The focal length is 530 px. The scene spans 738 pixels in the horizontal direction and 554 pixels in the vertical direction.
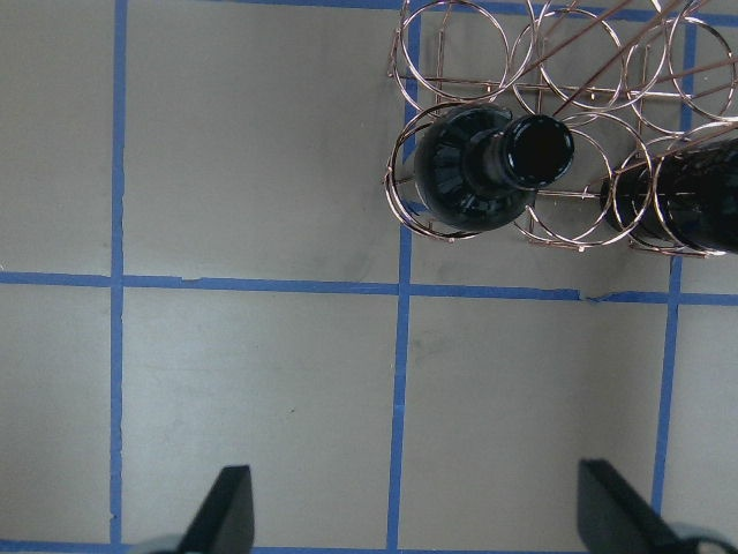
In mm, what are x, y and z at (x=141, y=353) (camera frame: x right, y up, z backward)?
(-201, -69, -457)

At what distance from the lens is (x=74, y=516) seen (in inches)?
18.31

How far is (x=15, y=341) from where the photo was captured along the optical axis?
453 mm

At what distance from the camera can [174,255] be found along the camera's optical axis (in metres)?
0.452

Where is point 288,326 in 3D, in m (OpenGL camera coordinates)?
(-0.075, -0.045, -0.459)

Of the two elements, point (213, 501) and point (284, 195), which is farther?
point (284, 195)

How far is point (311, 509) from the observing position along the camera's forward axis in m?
0.471

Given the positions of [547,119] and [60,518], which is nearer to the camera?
[547,119]

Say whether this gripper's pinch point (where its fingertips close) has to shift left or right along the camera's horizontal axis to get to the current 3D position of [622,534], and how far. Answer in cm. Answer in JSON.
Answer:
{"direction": "right", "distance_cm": 4.4}

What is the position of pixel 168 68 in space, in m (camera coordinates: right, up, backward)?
(-0.171, 0.170, -0.440)

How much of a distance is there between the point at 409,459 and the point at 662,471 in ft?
0.749

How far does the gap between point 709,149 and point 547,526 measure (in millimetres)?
343

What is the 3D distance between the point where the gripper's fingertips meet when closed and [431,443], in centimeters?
32.5

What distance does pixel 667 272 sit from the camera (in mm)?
465

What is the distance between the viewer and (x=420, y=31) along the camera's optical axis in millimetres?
444

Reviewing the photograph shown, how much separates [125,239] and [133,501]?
0.752ft

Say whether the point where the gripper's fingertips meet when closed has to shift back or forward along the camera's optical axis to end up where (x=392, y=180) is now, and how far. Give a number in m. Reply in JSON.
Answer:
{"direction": "forward", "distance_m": 0.248}

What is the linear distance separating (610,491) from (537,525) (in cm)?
40.4

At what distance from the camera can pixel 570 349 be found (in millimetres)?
467

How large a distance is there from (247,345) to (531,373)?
24.8cm

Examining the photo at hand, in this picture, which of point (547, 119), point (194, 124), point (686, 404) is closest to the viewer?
point (547, 119)

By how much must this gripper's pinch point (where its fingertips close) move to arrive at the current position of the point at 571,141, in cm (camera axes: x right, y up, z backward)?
(6.3, 11.0, -4.2)

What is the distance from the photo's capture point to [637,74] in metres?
0.452

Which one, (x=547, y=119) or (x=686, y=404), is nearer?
(x=547, y=119)

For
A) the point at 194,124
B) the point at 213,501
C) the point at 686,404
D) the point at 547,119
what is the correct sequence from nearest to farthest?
the point at 213,501, the point at 547,119, the point at 194,124, the point at 686,404

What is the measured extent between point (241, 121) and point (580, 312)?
13.10 inches

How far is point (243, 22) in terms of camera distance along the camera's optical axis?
439 millimetres
